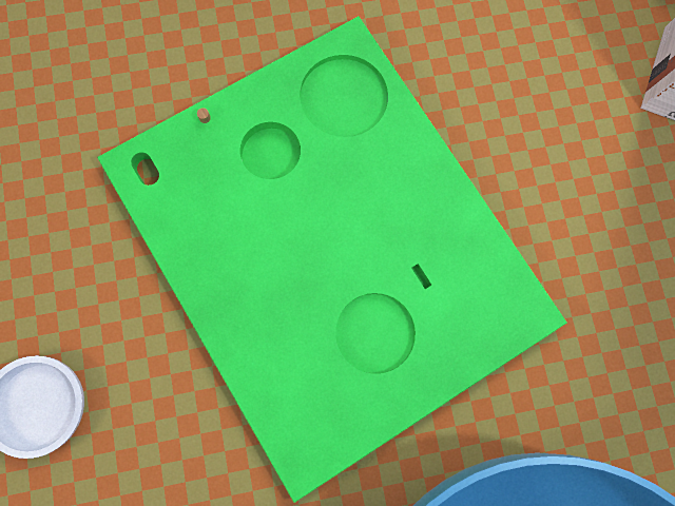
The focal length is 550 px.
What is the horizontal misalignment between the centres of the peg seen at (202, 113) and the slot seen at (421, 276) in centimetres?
15.2 centimetres
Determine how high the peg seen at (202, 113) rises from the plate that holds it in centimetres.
0.6 centimetres
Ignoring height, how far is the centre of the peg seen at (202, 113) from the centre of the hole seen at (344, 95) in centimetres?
8.1 centimetres
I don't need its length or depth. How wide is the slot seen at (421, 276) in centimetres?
0.5 centimetres
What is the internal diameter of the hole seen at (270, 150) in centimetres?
3.4 centimetres
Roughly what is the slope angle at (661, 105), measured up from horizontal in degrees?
90°
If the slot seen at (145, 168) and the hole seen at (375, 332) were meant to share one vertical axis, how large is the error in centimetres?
15.7 centimetres
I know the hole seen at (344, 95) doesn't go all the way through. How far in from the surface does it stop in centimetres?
0.5 centimetres
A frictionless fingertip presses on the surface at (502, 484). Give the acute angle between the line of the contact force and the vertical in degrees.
44°
